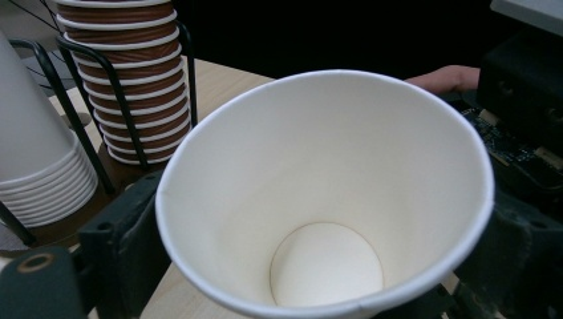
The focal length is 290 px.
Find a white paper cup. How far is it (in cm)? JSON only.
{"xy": [325, 193], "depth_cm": 11.3}
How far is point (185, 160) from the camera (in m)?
0.079
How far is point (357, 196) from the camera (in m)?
0.106
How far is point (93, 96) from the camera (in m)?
0.243
